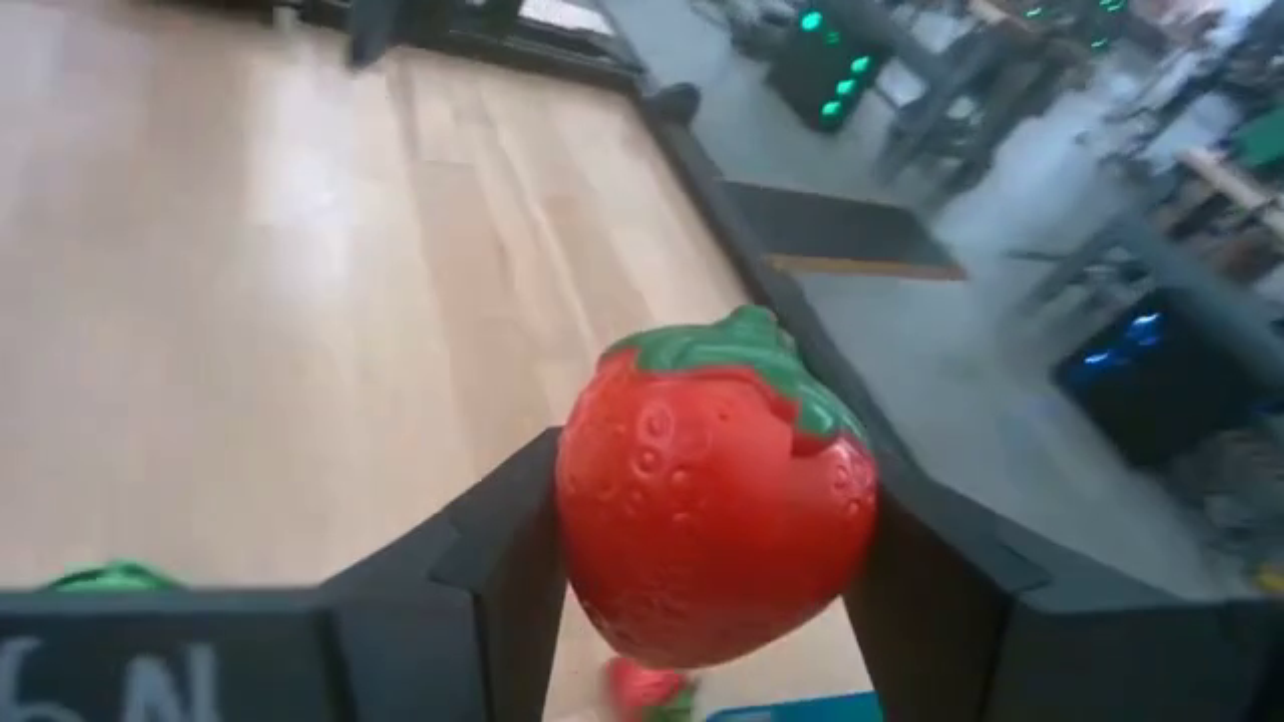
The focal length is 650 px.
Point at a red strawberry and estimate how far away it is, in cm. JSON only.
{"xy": [713, 508], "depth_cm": 7.6}
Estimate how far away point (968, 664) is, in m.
0.067
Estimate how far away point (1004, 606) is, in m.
0.061
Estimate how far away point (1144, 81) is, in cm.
366.4
